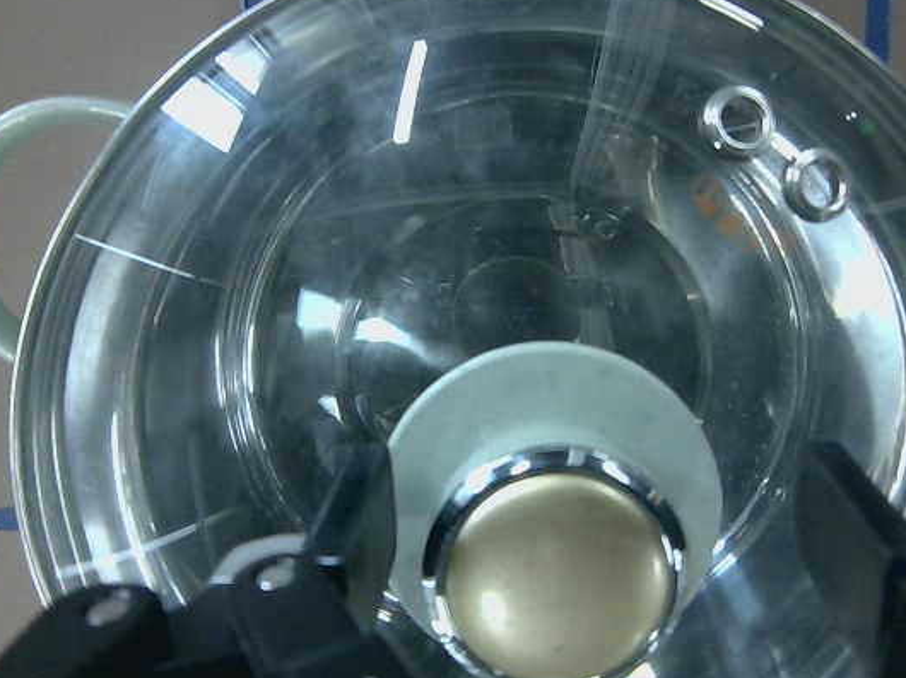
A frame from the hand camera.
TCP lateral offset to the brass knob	left by 0.7 centimeters
